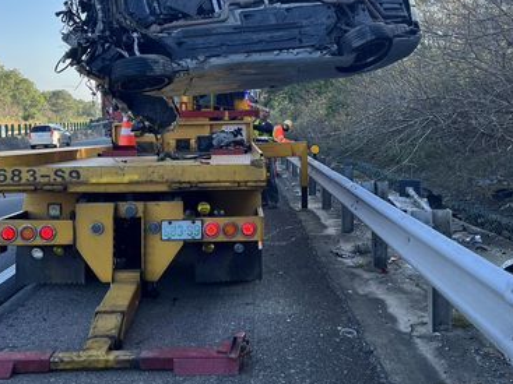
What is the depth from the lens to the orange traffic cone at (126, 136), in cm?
737.9
